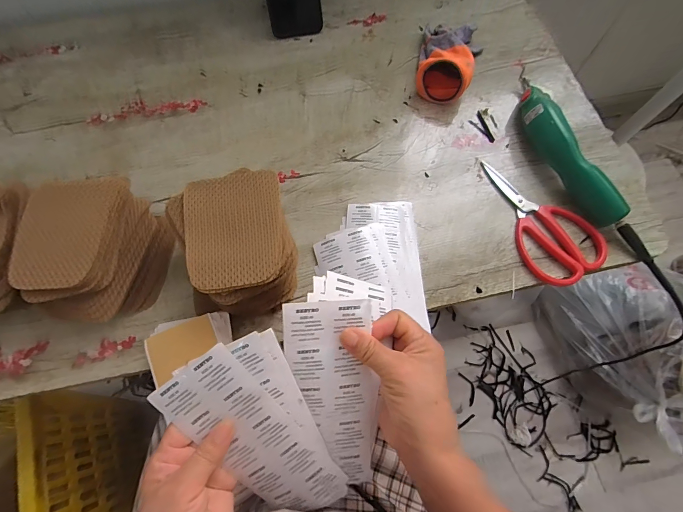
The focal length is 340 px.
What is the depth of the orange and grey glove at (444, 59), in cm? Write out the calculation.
Edge pixels: (440, 25), (441, 104)
True span ≈ 11.8 cm
Span in the image = √((441 - 440)² + (104 - 25)²) = 79 px
Depth = focal length · true span / span in the image = 340 · 11.8 / 79 = 50.8 cm
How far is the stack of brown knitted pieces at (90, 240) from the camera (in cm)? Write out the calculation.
Edge pixels: (12, 248), (173, 248)
True span ≈ 17.8 cm
Span in the image = 173 - 12 = 161 px
Depth = focal length · true span / span in the image = 340 · 17.8 / 161 = 37.6 cm
